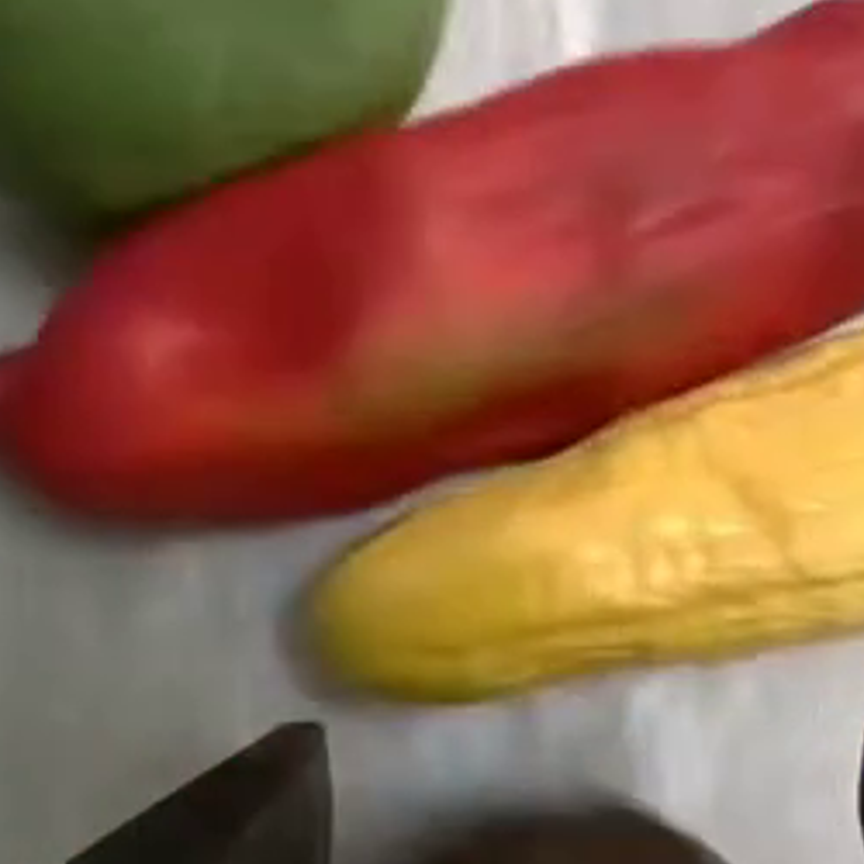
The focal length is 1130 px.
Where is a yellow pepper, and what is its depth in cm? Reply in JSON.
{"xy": [810, 478], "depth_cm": 14.7}
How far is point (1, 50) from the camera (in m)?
0.12
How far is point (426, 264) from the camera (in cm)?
13.3
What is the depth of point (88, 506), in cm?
14.2
